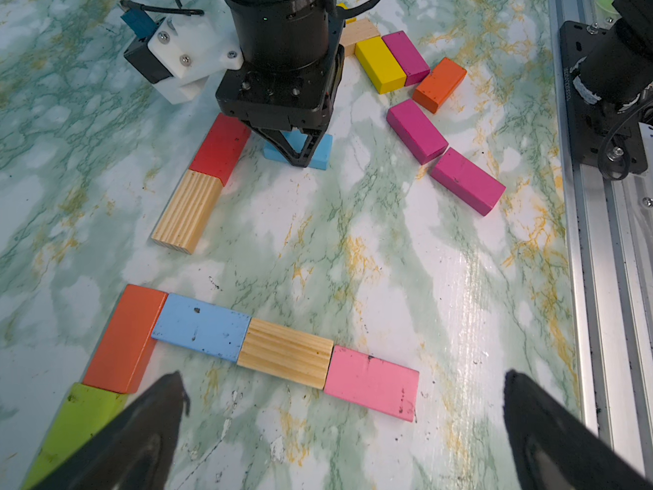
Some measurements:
Estimate the physical length of the pink block located at (372, 383) from the picture. Use centimeters. Roughly is fine. Answer in JSON.
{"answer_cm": 6}

Let me check the distance from the wood block located at (283, 352) to the pink block located at (372, 383). Use centimeters. Roughly is fine. Answer in JSON.
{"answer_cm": 6}

Test: the orange block located at (118, 364) width greater than 1.8 centimeters? Answer in JSON.
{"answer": true}

i need the depth for the pink block located at (372, 383)
Use centimeters. Roughly is fine. Answer in JSON.
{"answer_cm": 22}

What's the span of the wood block located at (283, 352) along its longest direction? Use centimeters. Roughly is fine. Answer in JSON.
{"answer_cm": 6}

